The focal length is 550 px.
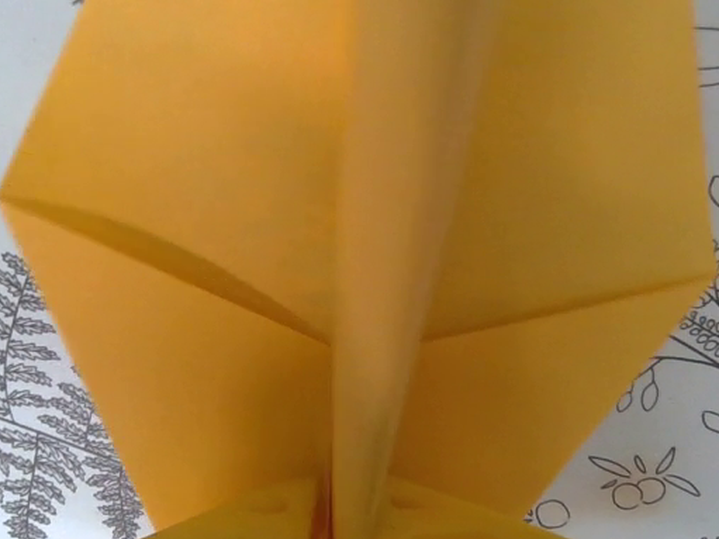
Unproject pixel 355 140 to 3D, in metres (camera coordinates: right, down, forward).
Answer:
(-0.001, -0.019, 0.081)

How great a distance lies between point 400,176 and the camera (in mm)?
82

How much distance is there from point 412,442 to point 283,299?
31 mm

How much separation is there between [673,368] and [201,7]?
0.09m

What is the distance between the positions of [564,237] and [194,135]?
5.7 centimetres

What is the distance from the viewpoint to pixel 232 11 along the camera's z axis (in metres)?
0.08

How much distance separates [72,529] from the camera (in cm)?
9.3

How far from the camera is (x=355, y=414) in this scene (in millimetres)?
86

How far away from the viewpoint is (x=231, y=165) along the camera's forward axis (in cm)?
8.1

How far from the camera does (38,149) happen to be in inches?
3.18

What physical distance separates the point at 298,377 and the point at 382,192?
0.03m

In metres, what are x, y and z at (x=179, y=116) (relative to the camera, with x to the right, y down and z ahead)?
(-0.026, -0.022, 0.080)

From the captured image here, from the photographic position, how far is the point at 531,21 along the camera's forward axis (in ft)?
0.26

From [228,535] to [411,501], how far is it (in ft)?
0.09

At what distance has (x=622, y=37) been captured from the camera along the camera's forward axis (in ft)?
0.26

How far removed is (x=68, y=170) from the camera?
0.08 meters

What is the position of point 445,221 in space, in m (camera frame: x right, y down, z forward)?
(0.013, -0.007, 0.084)

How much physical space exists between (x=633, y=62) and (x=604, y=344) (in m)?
0.04
